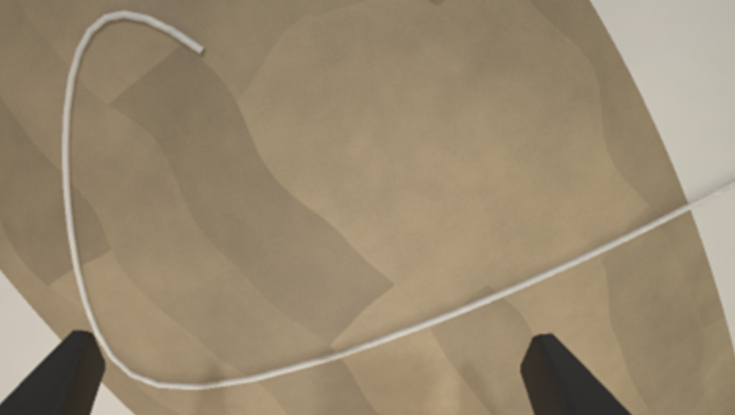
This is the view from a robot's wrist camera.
> Tell me if the surface at (x=497, y=374) is nearer to the camera than 6 inches. (yes/no)
no
> What's farther from the viewpoint: the surface at (x=245, y=26) or the surface at (x=562, y=283)?
the surface at (x=562, y=283)
> ok so the surface at (x=721, y=376) and the surface at (x=498, y=207), which one is further away from the camera in this shot
the surface at (x=721, y=376)
